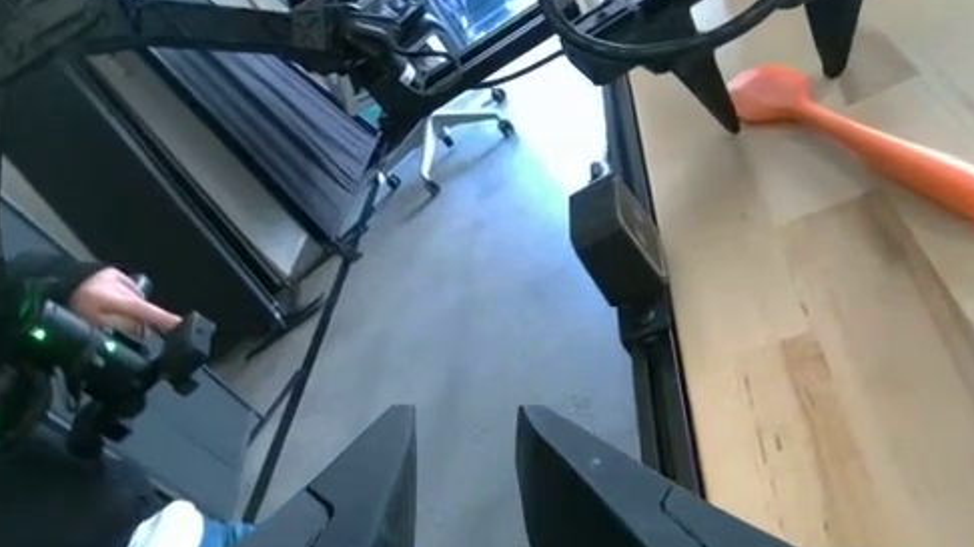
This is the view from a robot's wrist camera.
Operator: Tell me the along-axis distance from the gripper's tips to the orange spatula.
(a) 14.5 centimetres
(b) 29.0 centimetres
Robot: a
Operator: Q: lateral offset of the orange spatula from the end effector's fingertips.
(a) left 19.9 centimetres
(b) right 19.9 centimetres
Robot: b
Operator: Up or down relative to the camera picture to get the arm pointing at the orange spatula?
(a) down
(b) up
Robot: b
